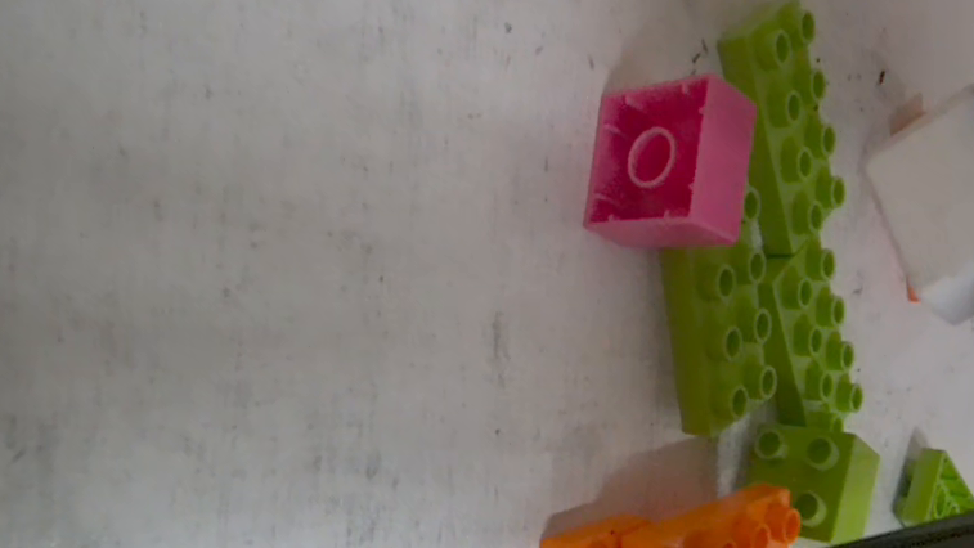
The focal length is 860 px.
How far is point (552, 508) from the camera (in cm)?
20.9
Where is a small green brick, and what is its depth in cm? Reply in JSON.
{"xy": [821, 466], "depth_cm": 24.9}
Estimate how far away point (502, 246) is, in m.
0.19
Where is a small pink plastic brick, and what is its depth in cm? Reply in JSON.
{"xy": [674, 133], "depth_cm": 19.4}
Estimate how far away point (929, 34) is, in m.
0.34
